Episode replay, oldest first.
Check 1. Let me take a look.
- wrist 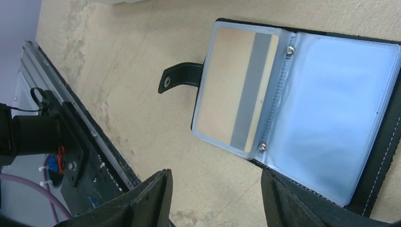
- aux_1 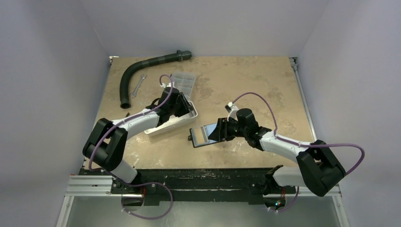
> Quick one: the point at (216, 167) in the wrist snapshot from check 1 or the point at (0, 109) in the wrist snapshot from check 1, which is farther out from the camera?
the point at (0, 109) in the wrist snapshot from check 1
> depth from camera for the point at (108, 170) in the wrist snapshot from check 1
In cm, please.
~37.0 cm
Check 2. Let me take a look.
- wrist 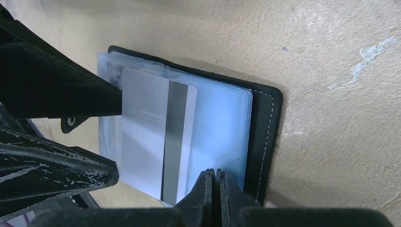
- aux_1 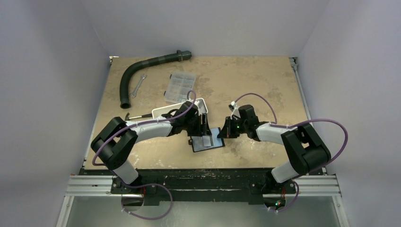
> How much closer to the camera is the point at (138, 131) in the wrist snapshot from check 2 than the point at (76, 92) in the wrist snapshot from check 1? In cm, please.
27.2 cm
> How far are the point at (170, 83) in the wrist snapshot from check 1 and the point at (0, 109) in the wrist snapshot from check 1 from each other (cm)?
~30.0 cm
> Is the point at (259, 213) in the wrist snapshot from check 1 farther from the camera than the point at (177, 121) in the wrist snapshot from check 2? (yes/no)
yes
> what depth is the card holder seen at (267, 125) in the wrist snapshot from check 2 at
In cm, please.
~13.4 cm
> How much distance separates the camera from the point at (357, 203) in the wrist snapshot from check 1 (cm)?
~15.3 cm
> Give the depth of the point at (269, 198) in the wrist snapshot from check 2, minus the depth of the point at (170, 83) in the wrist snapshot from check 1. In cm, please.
-9.2 cm
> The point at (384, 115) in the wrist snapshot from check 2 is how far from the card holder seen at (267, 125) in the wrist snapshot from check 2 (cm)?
~5.1 cm
